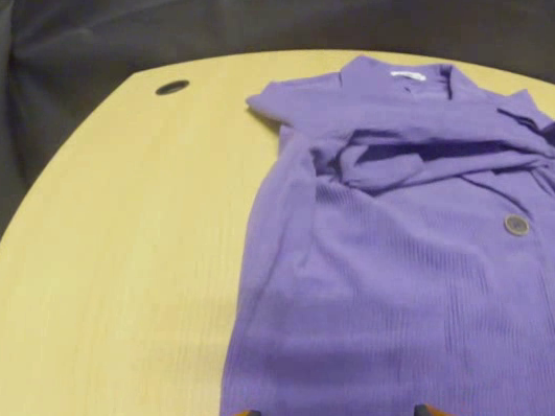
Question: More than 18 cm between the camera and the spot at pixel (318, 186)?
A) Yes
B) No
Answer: A

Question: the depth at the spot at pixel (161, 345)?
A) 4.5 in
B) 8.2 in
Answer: B

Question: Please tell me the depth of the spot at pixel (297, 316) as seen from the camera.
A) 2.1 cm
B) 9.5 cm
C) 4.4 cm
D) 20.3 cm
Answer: D

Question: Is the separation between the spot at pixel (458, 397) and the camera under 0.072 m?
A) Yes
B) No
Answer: B

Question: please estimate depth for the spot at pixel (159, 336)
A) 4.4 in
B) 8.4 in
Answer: B

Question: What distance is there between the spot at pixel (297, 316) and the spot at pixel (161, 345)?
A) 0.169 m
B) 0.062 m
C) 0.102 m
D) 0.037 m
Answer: C

